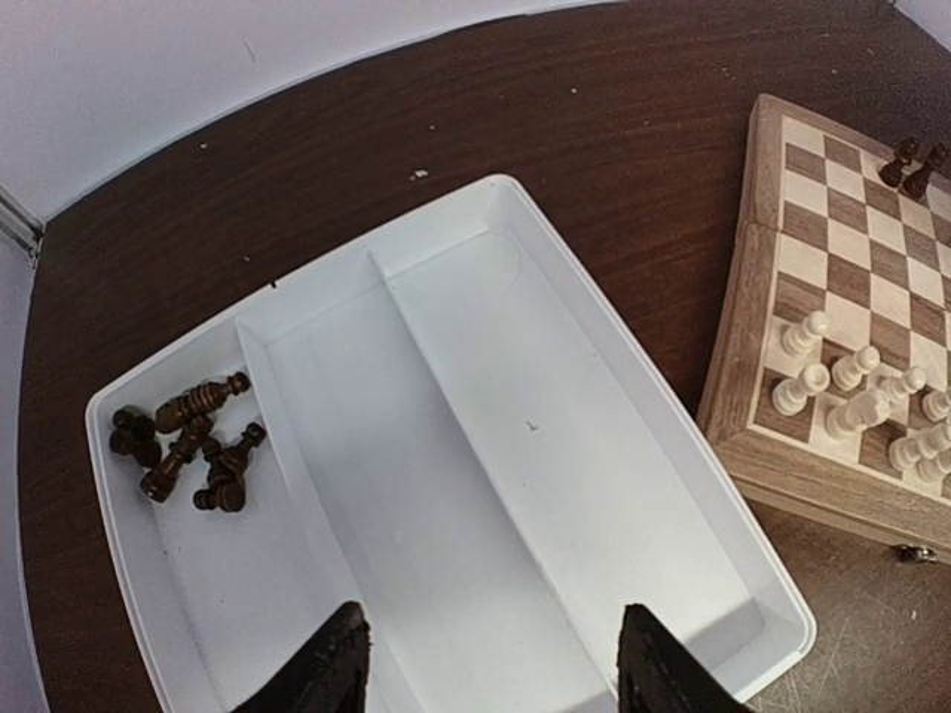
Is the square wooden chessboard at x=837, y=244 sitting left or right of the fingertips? Right, I think.
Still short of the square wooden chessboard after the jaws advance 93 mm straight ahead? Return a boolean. True
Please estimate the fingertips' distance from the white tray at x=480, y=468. Around 138 mm, I'd say.
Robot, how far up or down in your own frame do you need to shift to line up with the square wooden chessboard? Approximately 56 mm up.
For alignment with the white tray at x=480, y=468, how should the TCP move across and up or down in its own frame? It's 6 mm left and 50 mm down.
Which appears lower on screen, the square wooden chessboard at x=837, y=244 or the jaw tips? The jaw tips are lower in the frame.
